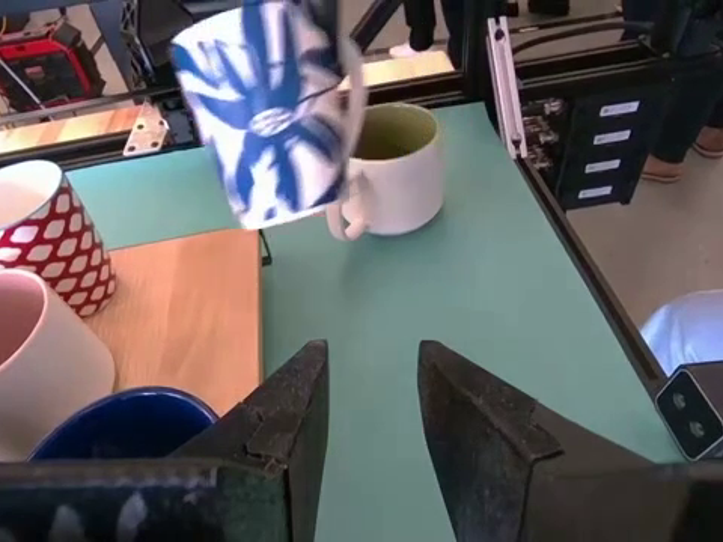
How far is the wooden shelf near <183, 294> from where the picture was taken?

Around 37.8cm.

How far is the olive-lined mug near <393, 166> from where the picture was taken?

Around 40.3cm.

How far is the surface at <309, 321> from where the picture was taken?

Around 40.4cm.

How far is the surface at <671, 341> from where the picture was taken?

Around 77.1cm.

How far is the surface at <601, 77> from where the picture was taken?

Around 60.4cm.

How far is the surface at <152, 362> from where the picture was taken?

Around 33.5cm.

